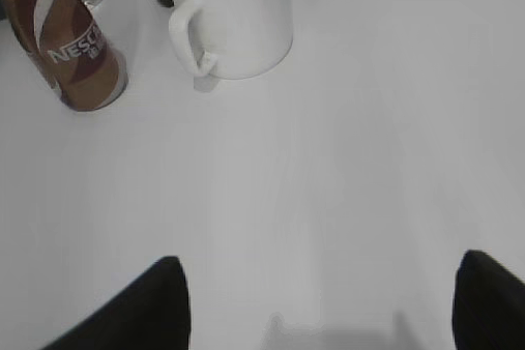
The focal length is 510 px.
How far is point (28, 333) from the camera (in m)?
0.309
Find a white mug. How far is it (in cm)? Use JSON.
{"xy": [233, 4], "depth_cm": 36.4}
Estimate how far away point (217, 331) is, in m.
0.295
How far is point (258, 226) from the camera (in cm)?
33.0
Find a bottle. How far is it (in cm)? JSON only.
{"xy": [58, 32], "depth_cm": 35.4}
